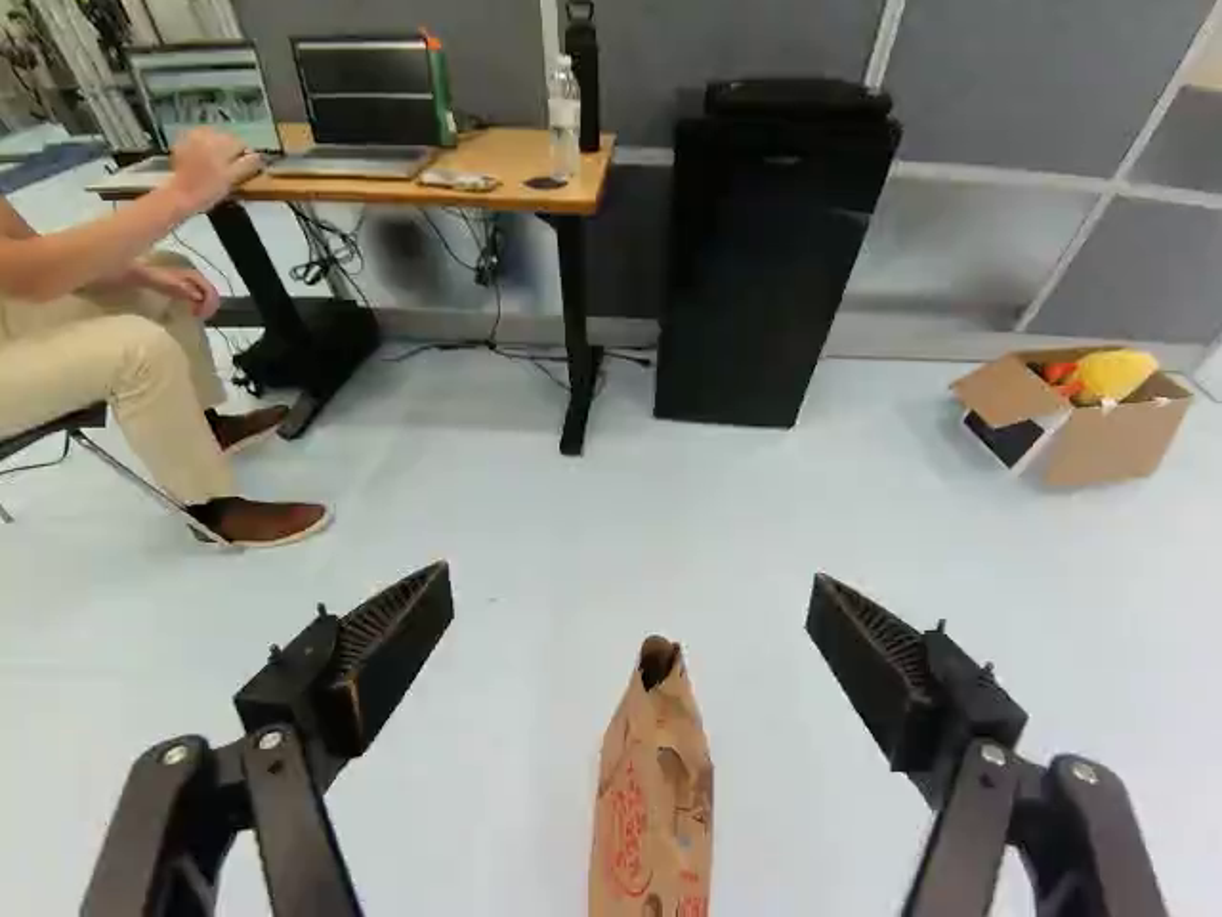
Who's farther from the camera here, the tall black case or the bag seen at (x=652, y=860)?
the tall black case
Check whether the width of the tall black case is under 190 mm.
no
Please tell me how long the tall black case is. (Unit: mm)
roughly 770 mm
